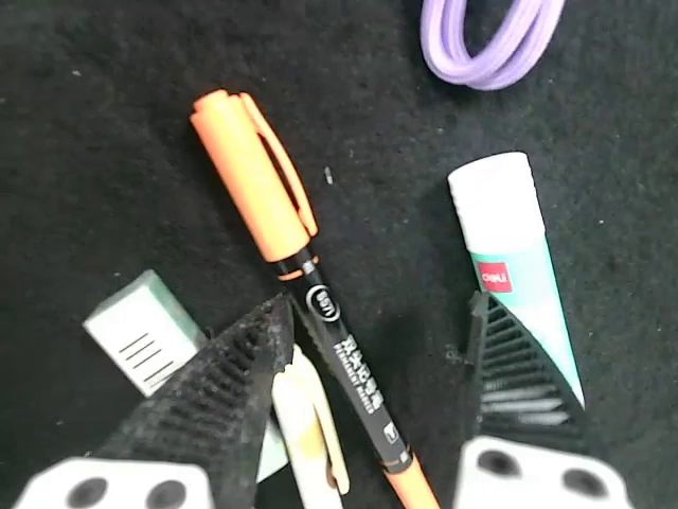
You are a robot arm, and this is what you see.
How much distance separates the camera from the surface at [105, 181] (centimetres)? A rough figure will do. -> approximately 12 cm
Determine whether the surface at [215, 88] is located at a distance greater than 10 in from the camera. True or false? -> false
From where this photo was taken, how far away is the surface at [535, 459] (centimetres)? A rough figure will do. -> approximately 8 cm
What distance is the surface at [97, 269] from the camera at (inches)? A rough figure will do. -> approximately 5 in
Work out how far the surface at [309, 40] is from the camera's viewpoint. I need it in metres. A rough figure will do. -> approximately 0.12 m
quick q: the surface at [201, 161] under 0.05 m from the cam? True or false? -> false
